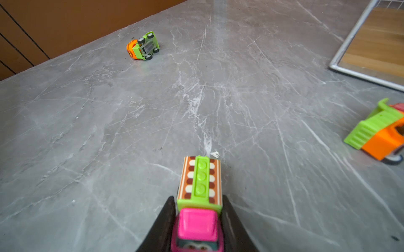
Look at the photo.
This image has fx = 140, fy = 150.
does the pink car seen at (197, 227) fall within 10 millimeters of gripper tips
no
